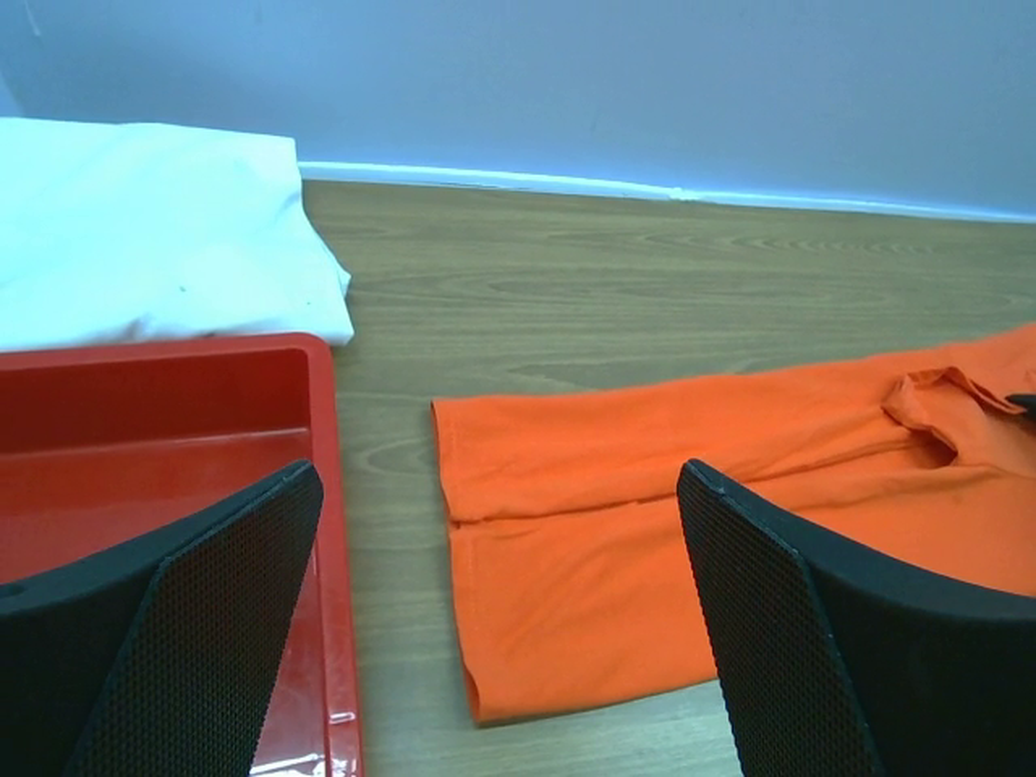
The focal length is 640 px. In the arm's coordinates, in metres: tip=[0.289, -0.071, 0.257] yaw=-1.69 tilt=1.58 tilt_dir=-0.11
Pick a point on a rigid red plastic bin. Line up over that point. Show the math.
Rigid red plastic bin: pixel (123, 437)
Going straight down, the gripper lands at: (444, 723)
Gap right in the image ≈ -0.212 m
Gap up in the image ≈ 0.149 m
Image right, in the arm's axes = (cos(yaw), sin(yaw)) = (cos(-1.69), sin(-1.69)) = (-0.119, -0.993)
Image up, in the arm's axes = (-sin(yaw), cos(yaw)) = (0.993, -0.119)
Move = gap right × image right + gap up × image up = -0.212 × (-0.119, -0.993) + 0.149 × (0.993, -0.119) = (0.173, 0.193) m
Target = tip + move = (0.289, -0.071) + (0.173, 0.193) = (0.462, 0.122) m
Length of the move = √(0.173² + 0.193²) = 0.259 m
Lined up to begin with (within 0.02 m)? 0.259 ≥ 0.02, so no
